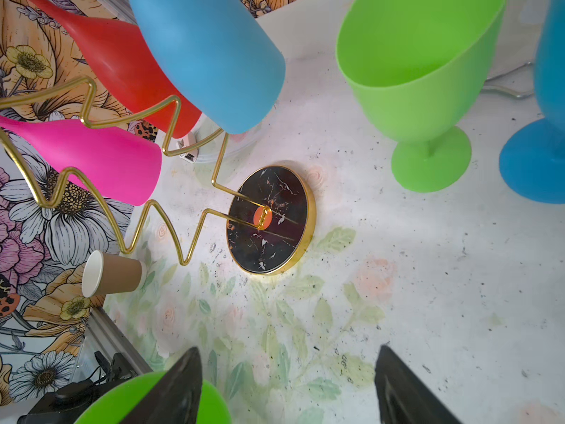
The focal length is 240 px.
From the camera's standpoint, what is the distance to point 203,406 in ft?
0.55

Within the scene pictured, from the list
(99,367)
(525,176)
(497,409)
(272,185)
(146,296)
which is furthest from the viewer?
(99,367)

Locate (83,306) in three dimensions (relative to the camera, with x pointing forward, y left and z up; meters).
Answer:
(0.642, 0.537, -0.239)

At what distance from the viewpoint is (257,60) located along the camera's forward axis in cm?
19.2

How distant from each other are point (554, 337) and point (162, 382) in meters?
0.27

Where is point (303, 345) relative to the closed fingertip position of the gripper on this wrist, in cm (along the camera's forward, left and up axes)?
(19.7, -2.5, -10.0)

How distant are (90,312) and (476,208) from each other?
872 mm

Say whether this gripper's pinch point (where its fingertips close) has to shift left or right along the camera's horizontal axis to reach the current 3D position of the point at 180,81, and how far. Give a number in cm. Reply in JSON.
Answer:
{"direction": "left", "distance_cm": 7.9}

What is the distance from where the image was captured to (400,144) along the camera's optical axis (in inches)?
10.99

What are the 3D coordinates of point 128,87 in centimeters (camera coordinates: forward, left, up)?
(23.6, 14.6, 11.1)

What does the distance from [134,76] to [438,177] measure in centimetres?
31.6

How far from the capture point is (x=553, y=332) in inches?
6.91

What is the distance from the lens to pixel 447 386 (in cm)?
20.2

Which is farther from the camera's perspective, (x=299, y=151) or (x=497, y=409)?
(x=299, y=151)

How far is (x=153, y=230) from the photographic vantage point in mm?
567

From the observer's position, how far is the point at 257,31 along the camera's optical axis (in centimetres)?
19.3

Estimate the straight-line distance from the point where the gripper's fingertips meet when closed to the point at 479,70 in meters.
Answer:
0.17

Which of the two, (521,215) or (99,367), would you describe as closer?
(521,215)

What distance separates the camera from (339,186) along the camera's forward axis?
1.027 ft

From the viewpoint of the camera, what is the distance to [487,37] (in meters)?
0.11

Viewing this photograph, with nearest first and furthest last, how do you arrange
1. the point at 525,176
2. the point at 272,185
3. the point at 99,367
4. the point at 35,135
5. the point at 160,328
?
the point at 525,176 → the point at 35,135 → the point at 272,185 → the point at 160,328 → the point at 99,367

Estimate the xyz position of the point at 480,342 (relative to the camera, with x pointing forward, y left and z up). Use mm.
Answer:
(197, -173, -106)

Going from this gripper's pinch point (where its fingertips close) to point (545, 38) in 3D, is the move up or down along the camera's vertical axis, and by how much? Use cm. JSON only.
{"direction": "up", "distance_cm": 13.3}

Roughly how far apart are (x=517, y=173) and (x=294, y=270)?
24.9cm

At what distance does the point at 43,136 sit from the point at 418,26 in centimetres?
33.9

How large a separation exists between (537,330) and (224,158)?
18.48 inches

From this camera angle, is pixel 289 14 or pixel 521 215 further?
pixel 289 14
